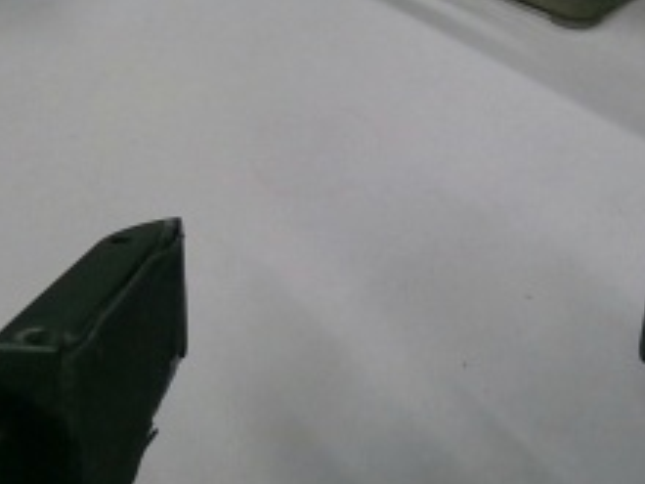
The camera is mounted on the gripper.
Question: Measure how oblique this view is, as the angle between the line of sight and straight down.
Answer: 40°.

